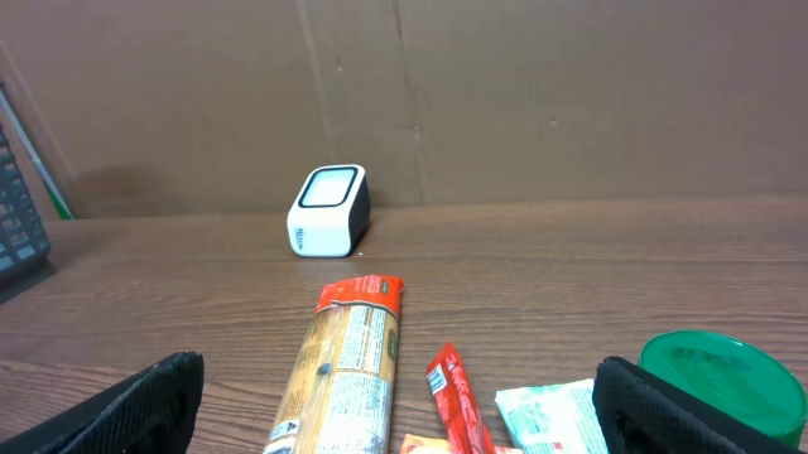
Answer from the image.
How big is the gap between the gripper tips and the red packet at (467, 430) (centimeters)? My estimate: 18.1 cm.
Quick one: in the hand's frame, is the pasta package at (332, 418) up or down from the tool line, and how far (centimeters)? Shift 15.5 cm down.
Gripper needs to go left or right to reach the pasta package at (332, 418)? Left, I think.
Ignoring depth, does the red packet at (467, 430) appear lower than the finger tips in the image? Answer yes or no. Yes.
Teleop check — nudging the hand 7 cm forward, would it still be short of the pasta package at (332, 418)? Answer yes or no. yes
